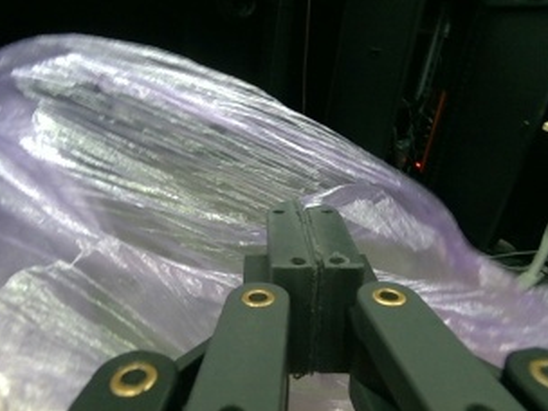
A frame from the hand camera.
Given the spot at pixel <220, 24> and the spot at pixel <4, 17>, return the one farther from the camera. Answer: spot at pixel <220, 24>
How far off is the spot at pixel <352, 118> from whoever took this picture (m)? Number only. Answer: 1.63
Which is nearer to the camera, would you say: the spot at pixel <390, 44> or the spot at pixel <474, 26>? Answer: spot at pixel <390, 44>
